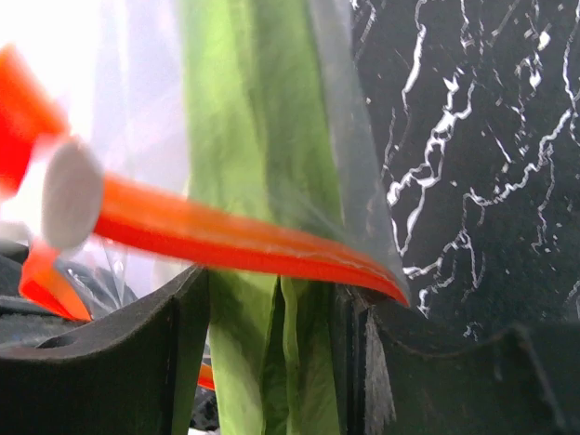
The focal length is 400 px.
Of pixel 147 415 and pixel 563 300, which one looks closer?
pixel 147 415

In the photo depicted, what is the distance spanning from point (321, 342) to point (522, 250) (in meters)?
0.18

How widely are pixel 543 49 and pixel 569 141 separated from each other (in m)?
0.06

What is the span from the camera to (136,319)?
8.8 cm

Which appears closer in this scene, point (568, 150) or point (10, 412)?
point (10, 412)

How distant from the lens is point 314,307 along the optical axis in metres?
0.13

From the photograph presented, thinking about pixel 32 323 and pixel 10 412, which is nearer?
pixel 10 412

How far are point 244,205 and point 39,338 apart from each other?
0.281ft

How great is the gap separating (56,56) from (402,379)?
549 millimetres

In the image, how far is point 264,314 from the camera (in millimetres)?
126

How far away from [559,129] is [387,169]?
133 mm

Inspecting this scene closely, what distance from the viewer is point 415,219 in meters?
0.32

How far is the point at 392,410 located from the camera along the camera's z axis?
6.9 cm

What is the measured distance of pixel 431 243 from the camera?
311 mm

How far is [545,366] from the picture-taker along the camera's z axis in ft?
0.11

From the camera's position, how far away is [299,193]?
0.426 feet

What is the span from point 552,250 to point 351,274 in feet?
0.61

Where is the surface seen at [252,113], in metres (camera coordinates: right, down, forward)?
(-0.012, -0.034, 0.131)

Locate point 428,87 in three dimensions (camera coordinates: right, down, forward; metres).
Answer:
(0.104, -0.097, 0.301)

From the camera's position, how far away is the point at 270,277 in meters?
0.12

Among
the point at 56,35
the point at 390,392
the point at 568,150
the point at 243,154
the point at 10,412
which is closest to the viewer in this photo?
the point at 10,412

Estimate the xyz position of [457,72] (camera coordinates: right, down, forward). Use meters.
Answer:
(0.117, -0.102, 0.281)

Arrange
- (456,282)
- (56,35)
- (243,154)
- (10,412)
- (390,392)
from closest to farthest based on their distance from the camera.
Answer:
(10,412) → (390,392) → (243,154) → (456,282) → (56,35)
